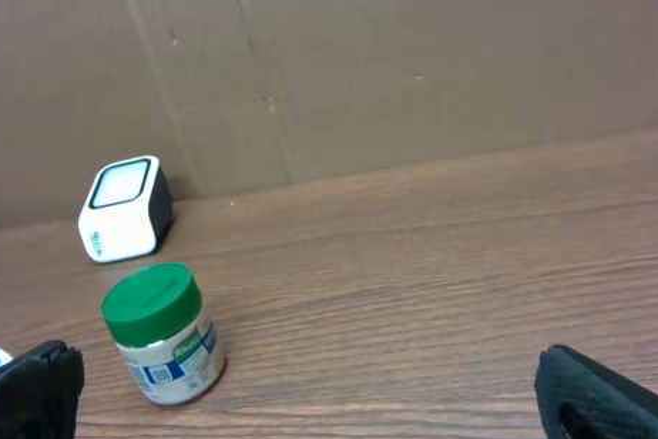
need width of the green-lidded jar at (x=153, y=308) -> 6.2 centimeters
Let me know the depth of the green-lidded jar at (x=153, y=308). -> 30.5 centimeters
